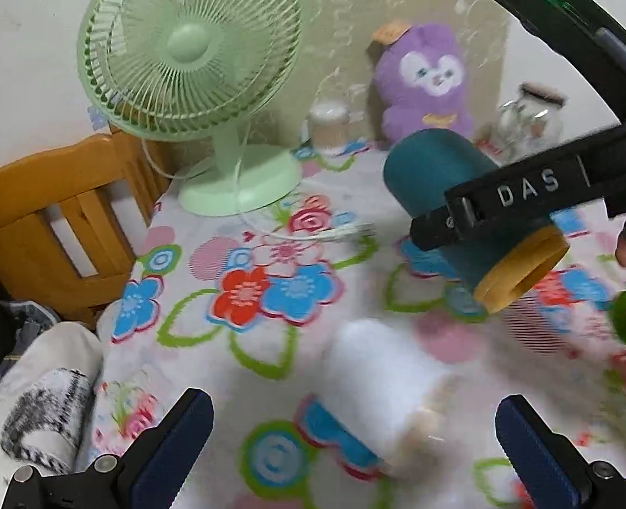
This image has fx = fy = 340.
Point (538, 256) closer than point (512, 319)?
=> Yes
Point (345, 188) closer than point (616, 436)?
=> No
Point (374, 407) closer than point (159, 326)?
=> Yes
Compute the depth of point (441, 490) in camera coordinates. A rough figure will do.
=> About 0.16 m
